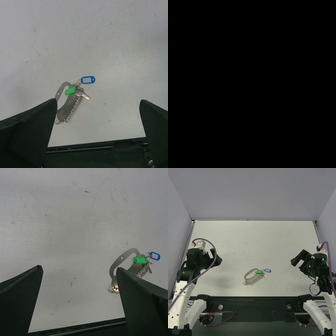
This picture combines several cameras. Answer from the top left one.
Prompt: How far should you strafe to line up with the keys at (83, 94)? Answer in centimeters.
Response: left: 5.1 centimeters

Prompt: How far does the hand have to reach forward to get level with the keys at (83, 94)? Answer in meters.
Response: about 0.168 meters

